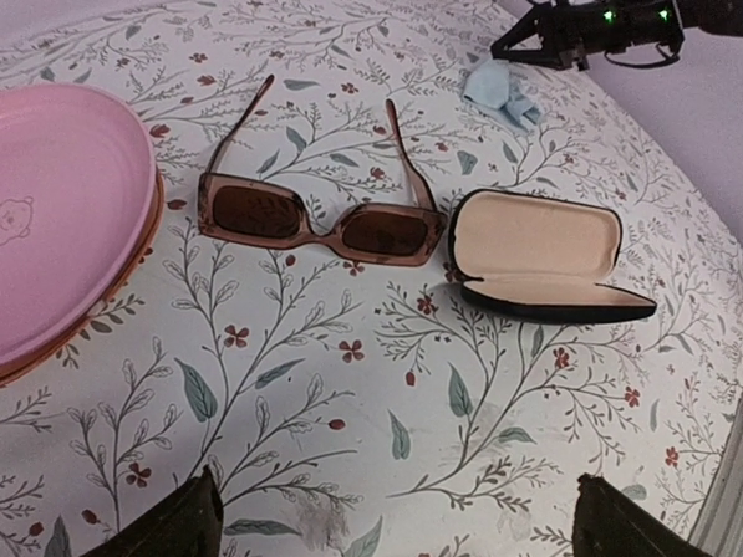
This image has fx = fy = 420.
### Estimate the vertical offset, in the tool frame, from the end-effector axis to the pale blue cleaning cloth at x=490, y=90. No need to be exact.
up 106 mm

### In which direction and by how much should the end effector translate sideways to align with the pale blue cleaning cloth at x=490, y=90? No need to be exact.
right 101 mm

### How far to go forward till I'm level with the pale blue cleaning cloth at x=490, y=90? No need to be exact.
402 mm

